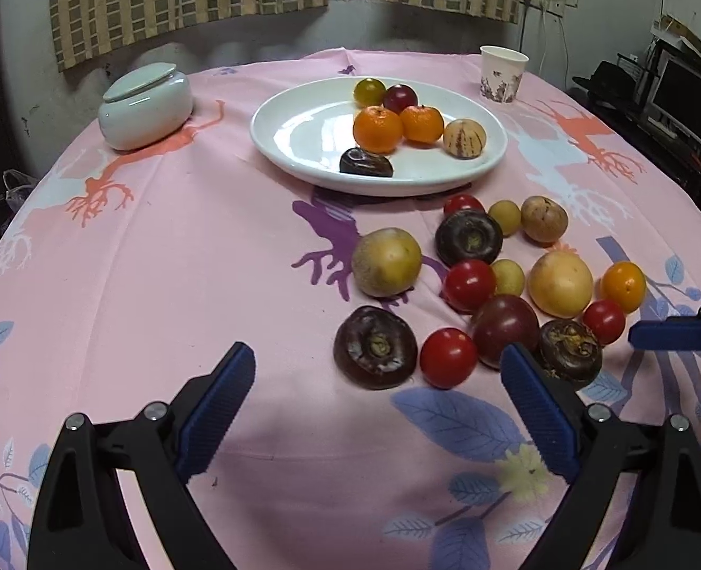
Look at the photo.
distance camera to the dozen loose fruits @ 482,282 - 169 mm
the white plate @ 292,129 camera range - 307 mm
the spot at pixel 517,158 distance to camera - 295 mm
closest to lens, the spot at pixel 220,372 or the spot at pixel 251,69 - the spot at pixel 220,372
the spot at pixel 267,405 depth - 153 mm
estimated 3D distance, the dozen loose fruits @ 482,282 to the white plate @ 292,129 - 251 mm
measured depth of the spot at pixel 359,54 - 494 mm
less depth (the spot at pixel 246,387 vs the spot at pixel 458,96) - the spot at pixel 246,387
